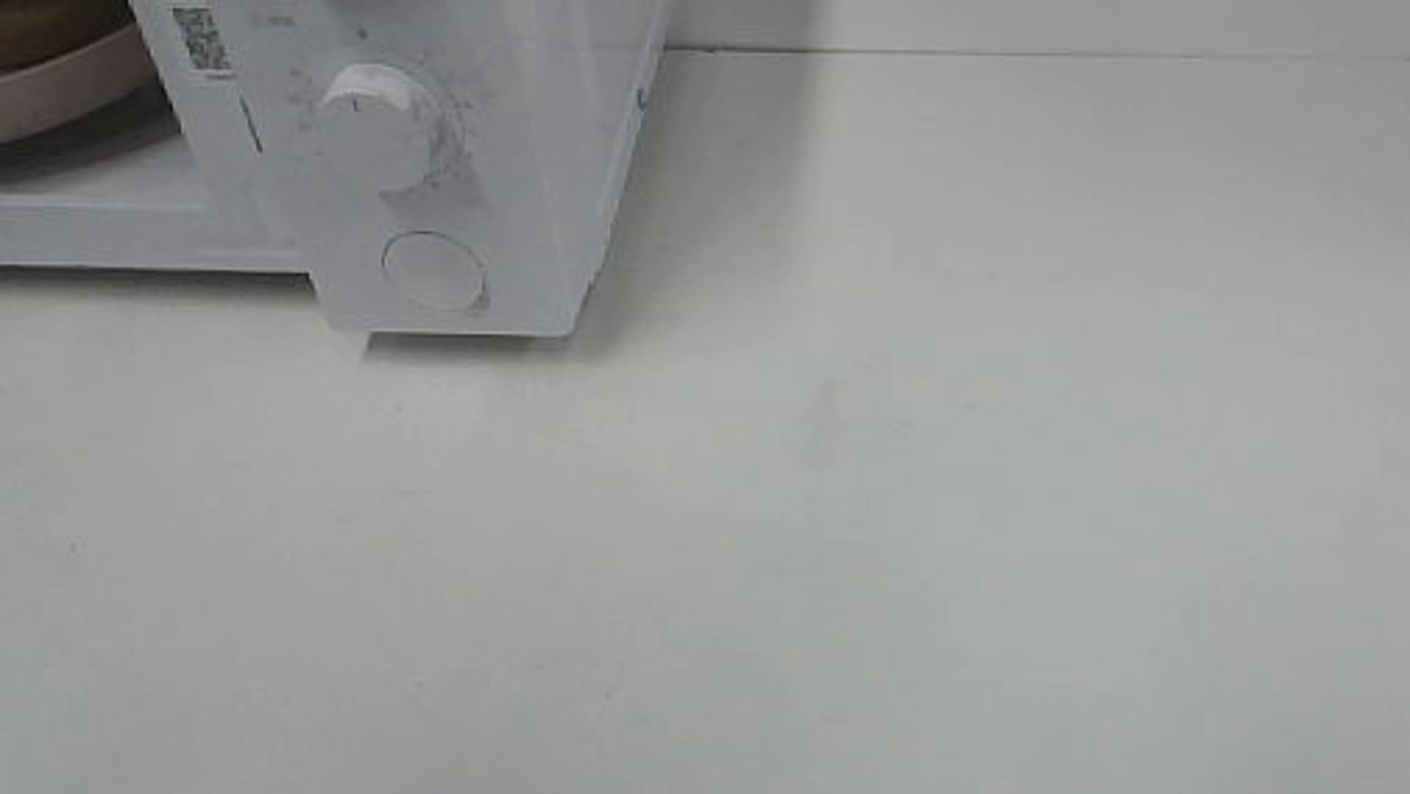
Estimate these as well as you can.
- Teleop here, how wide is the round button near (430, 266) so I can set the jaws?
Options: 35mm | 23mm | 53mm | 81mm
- 35mm
